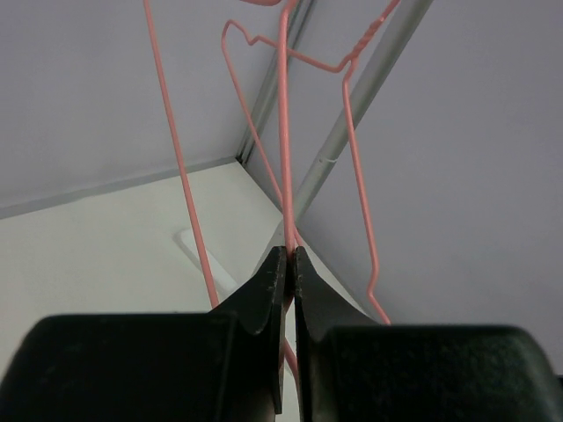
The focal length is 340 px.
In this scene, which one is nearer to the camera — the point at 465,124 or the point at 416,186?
the point at 465,124

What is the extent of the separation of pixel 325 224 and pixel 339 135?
0.493 m

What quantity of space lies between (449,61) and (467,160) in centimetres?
16.0

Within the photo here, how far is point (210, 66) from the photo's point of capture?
668 mm

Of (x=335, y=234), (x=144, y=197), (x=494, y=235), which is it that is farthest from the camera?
(x=335, y=234)

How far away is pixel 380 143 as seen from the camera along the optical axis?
0.661m

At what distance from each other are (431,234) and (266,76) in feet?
1.628

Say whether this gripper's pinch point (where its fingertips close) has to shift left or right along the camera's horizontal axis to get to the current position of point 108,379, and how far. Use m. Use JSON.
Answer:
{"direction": "left", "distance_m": 0.017}

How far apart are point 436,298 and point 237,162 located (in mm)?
571

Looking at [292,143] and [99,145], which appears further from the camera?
[292,143]

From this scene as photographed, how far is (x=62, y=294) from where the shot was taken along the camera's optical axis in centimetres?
53.9

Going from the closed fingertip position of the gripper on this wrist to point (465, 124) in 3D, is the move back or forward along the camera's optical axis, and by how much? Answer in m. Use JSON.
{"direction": "forward", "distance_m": 0.402}

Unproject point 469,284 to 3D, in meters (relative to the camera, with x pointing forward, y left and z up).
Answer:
(0.621, -0.334, -0.133)

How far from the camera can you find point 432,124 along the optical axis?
58.6 cm

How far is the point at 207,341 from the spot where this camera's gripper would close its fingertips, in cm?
11.7

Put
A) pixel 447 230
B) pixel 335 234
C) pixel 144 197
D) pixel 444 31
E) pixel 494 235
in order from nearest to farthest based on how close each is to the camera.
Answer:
pixel 444 31
pixel 494 235
pixel 447 230
pixel 144 197
pixel 335 234

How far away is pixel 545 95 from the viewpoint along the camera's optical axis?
47.3 centimetres

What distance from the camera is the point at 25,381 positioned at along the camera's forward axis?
0.030 metres

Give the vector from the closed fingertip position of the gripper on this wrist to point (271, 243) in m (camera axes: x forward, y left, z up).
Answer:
(0.337, 0.022, -0.027)

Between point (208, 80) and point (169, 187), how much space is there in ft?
0.811

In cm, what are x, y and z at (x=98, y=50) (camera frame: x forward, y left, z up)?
(51.3, 28.2, 24.3)

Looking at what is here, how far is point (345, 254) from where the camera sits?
2.617 feet

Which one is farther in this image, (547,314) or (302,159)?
(302,159)

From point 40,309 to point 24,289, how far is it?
0.143 feet

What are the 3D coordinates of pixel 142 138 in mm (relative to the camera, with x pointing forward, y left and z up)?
(691, 289, 148)

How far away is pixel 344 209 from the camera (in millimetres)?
764

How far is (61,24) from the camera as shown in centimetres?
45.7
